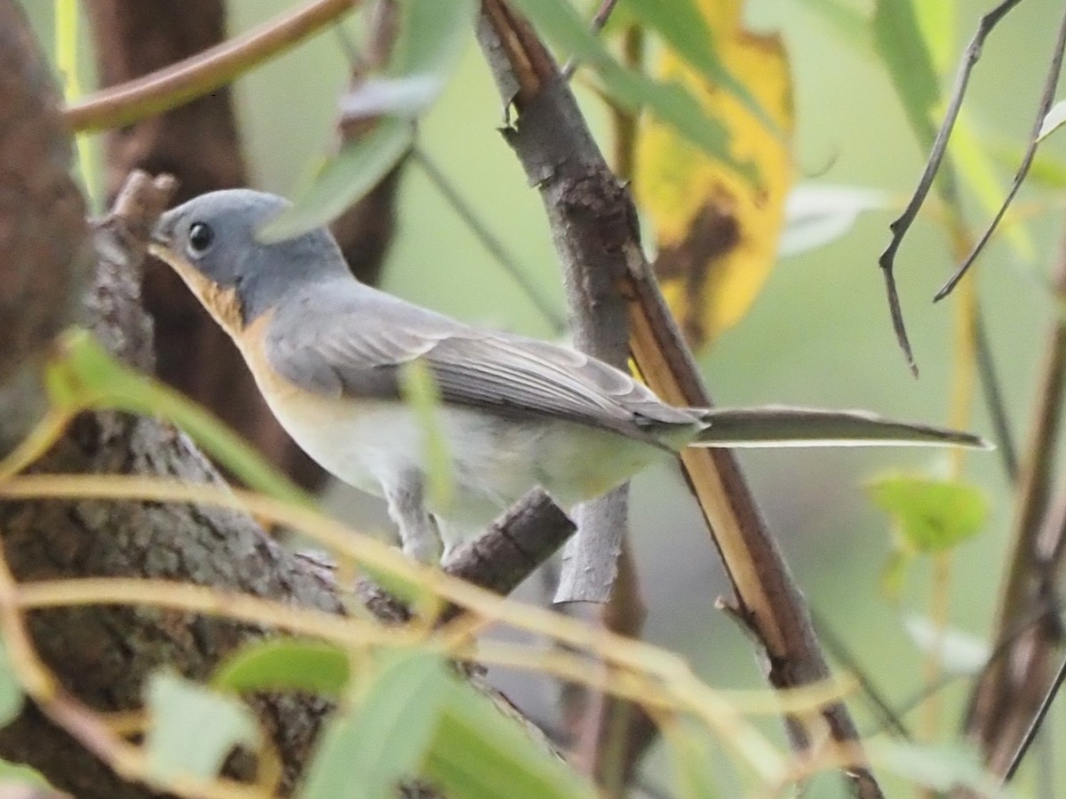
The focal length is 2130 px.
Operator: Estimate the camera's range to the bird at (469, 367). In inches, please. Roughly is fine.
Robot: Maybe 14in.
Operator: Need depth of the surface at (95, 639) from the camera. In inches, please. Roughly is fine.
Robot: It's roughly 10in from the lens.
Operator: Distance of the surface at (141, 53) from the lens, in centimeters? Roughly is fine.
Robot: 37cm or so.
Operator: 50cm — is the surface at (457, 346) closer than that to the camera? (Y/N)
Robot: Y.
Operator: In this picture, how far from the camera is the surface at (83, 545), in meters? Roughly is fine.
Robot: Its depth is about 0.24m.
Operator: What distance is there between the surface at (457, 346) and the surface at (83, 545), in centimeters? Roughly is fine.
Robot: Roughly 12cm.
